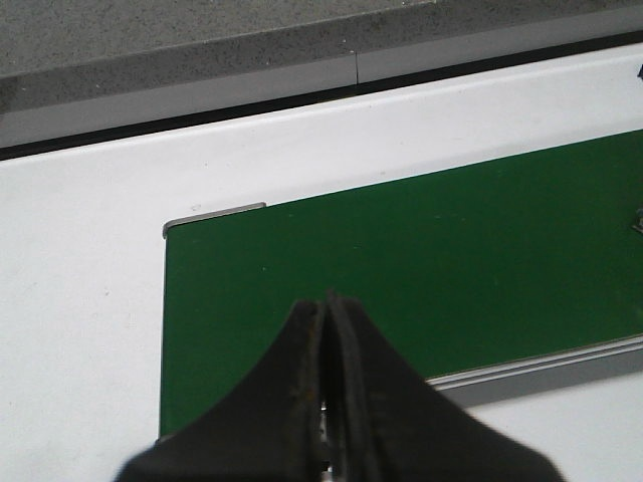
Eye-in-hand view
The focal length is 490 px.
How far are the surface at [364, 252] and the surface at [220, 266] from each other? 10.1 centimetres
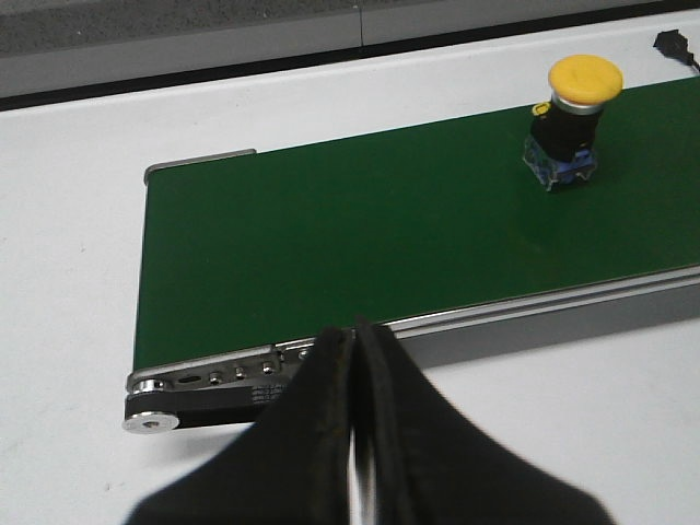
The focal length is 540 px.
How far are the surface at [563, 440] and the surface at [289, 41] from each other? 41.9 centimetres
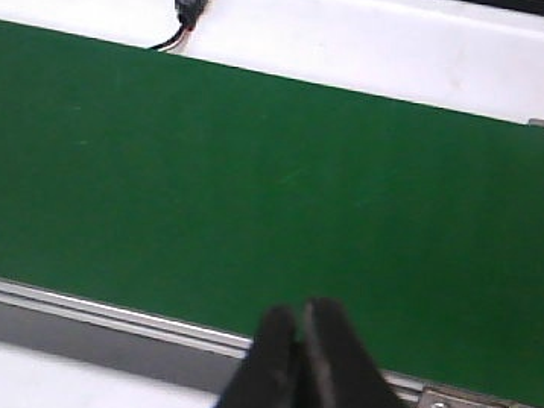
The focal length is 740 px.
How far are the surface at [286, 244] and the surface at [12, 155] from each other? 13.7 centimetres
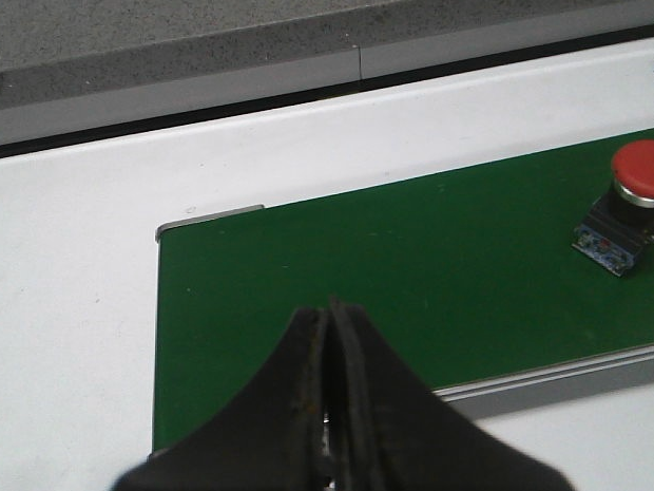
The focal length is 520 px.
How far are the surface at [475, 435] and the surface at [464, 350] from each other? 24.3 centimetres
